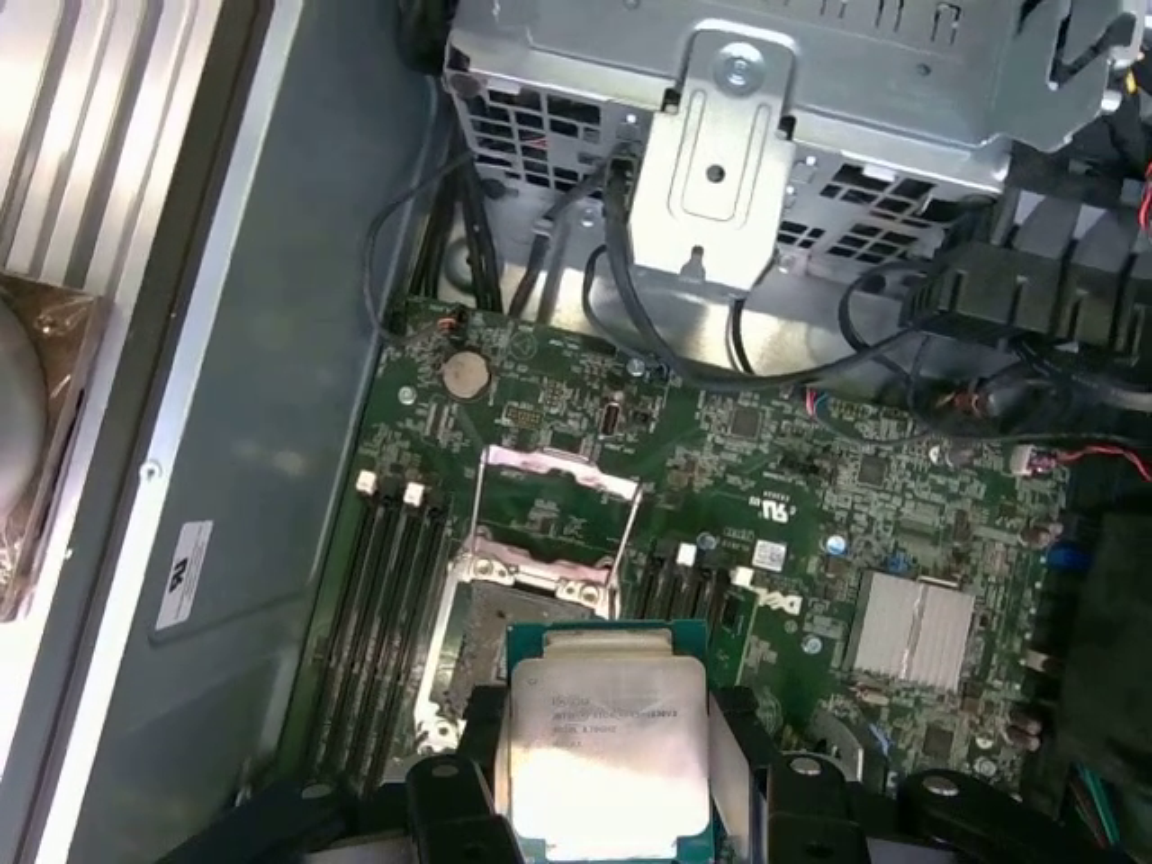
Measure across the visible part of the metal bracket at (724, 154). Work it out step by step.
Actual span ≈ 4.7 cm
Endpoints: (649, 138), (790, 168)
Span in the image = √((790 − 649)² + (168 − 138)²) = 144 px
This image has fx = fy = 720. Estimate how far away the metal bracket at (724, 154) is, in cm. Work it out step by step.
Depth = focal length × actual span ÷ span in the image = 720 × 4.7 ÷ 144 = 23.5 cm
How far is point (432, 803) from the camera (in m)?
0.10
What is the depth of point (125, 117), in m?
0.35
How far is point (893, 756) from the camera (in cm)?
29.9
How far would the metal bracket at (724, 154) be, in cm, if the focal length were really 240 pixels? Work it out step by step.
Depth = focal length × actual span ÷ span in the image = 240 × 4.7 ÷ 144 = 7.8 cm
